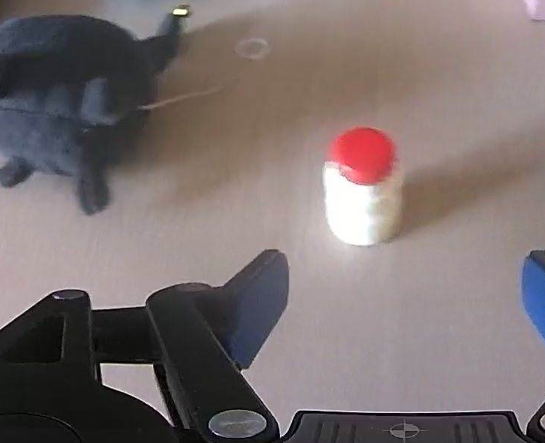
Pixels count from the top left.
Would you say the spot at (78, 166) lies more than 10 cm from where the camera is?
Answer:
yes
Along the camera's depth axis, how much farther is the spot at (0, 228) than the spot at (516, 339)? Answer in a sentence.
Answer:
That's about 5.8 cm.
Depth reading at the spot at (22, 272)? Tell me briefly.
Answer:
Looks like 23.1 cm.
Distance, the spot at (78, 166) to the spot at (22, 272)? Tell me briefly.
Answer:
About 5.7 cm apart.
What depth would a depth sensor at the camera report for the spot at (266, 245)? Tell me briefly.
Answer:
Depth: 22.5 cm.
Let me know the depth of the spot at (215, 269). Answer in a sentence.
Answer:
The spot at (215, 269) sits about 22.1 cm away.
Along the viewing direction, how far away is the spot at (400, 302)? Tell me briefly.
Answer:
About 20.3 cm from the camera.
